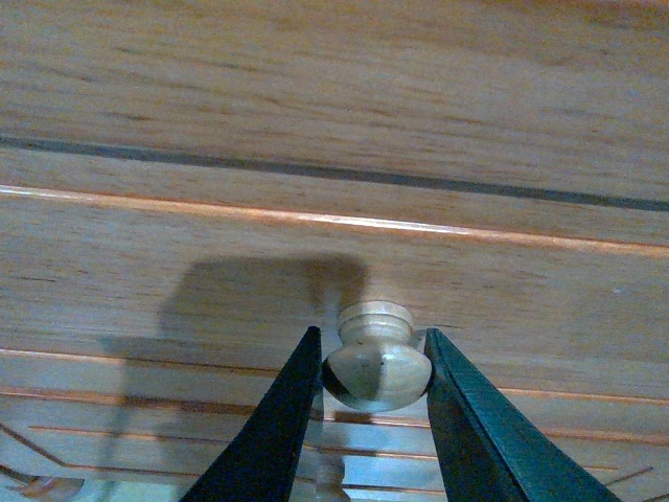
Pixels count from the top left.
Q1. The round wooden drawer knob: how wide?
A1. 0.020 meters

